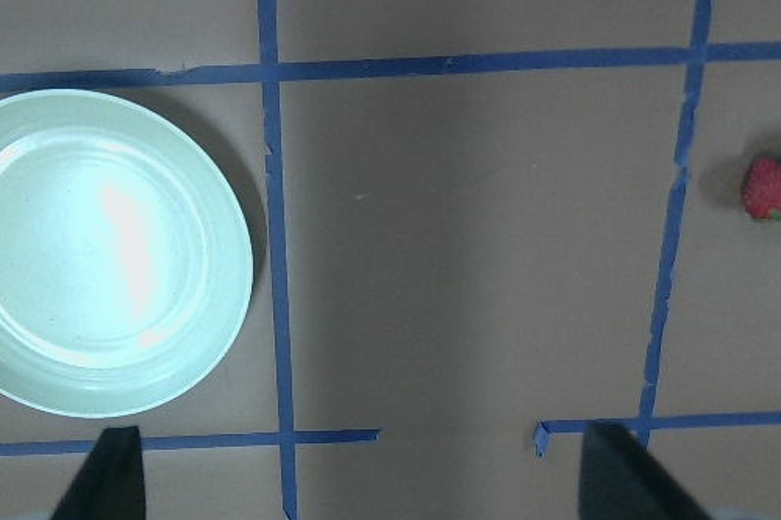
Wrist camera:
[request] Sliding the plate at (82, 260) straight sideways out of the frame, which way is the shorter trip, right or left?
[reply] left
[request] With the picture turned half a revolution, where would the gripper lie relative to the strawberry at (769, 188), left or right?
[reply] right
